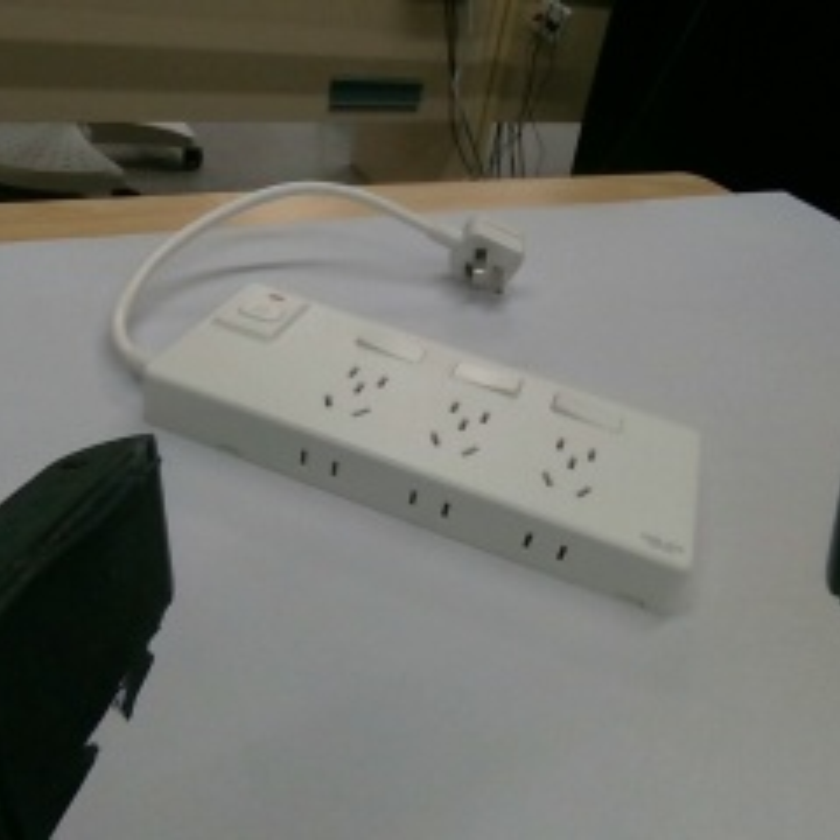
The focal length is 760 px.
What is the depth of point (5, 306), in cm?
35.0
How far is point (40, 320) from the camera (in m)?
0.345
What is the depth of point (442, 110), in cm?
165.5
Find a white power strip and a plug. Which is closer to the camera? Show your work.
White power strip: pixel (519, 463), depth ≈ 28.2 cm
Plug: pixel (488, 250), depth ≈ 41.7 cm
Compare the depths: 28.2 < 41.7
Closer to the camera: white power strip
